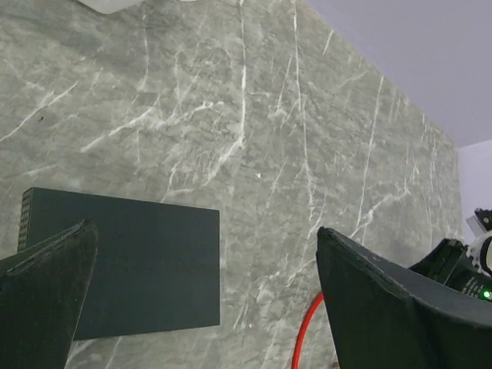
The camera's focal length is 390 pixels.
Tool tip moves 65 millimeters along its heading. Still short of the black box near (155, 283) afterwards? no
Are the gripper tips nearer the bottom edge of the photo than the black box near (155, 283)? no
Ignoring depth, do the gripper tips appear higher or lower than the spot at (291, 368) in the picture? higher
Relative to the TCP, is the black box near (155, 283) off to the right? no
